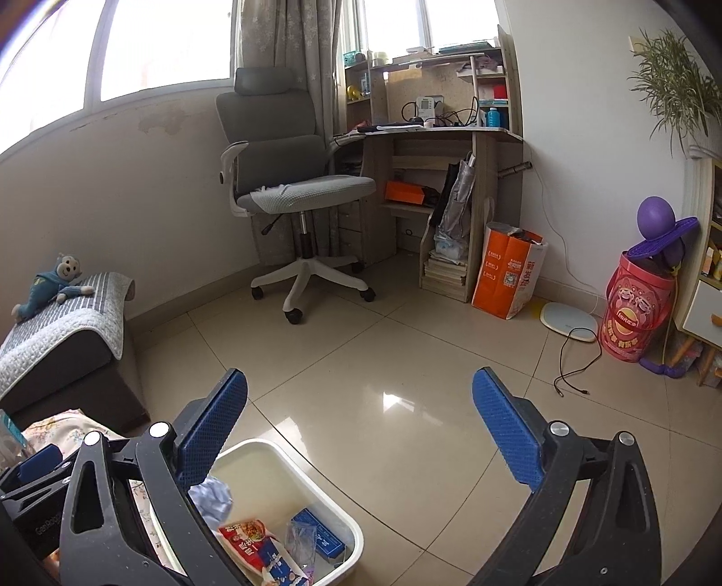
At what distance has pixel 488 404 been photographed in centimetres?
9.2

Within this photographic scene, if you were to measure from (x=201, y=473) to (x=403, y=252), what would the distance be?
165.8 cm

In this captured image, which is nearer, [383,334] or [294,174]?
[383,334]

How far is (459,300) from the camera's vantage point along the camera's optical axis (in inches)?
44.16

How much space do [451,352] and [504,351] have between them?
0.18 m

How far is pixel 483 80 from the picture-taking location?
868 millimetres

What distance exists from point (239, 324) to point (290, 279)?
15.98 inches

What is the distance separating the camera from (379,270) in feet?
4.72

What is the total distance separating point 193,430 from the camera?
0.07 m

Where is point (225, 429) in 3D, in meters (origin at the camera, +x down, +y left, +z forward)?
(0.048, 0.049, 0.083)

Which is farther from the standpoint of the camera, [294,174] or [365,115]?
[365,115]

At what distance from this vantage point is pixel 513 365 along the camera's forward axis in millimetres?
755

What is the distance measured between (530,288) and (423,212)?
23.41 inches

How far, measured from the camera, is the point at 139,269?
0.94 metres

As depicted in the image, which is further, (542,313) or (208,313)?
(208,313)

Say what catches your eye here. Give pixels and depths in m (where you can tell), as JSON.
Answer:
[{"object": "grey office chair", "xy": [293, 180]}, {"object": "orange paper bag", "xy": [505, 270], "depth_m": 0.910}, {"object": "desk", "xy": [433, 135]}, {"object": "shiny floor tiles", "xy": [406, 360], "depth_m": 0.832}, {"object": "small blue box", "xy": [316, 532], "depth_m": 0.330}]

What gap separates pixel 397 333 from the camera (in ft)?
3.13

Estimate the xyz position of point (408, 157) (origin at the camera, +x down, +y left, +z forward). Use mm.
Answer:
(-712, -246, 1312)
